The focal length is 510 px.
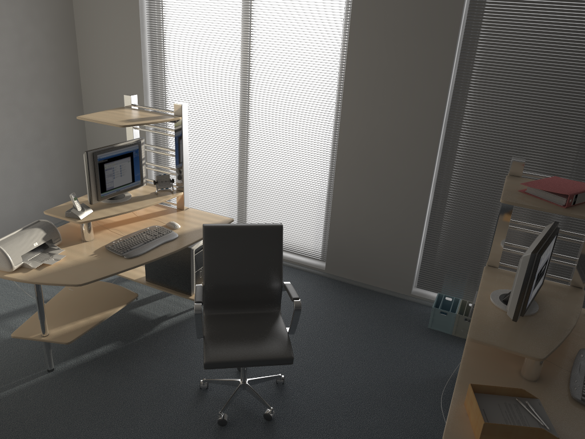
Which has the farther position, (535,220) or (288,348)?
(535,220)

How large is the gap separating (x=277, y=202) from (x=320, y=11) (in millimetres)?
1683

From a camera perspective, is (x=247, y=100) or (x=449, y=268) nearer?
(x=449, y=268)

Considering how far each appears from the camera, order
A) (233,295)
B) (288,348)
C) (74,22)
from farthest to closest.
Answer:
1. (74,22)
2. (233,295)
3. (288,348)

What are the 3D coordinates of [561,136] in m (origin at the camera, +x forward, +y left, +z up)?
(3.54, -1.88, 0.58)

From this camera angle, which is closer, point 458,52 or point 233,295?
point 233,295

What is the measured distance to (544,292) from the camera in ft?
9.38

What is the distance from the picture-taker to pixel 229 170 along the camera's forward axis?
482 cm

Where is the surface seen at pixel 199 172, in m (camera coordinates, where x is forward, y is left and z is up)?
(4.97, 0.92, 0.46)

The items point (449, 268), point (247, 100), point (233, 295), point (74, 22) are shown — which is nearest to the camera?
point (233, 295)

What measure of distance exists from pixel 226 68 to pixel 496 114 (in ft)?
7.46

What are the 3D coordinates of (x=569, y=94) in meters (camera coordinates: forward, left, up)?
(3.43, -1.88, 0.85)

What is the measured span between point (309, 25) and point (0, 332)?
3.31 meters

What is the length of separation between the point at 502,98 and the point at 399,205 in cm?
111

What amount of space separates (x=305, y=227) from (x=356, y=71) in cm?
147

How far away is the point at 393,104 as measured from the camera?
3885 mm

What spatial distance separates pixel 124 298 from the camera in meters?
3.62

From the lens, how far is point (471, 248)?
4.08 m

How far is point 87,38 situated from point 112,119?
76.0 inches

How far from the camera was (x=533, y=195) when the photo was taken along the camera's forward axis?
8.43 ft

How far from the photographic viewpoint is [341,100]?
4.20 metres

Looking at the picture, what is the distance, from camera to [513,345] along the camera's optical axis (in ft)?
7.81

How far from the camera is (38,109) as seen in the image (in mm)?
4765
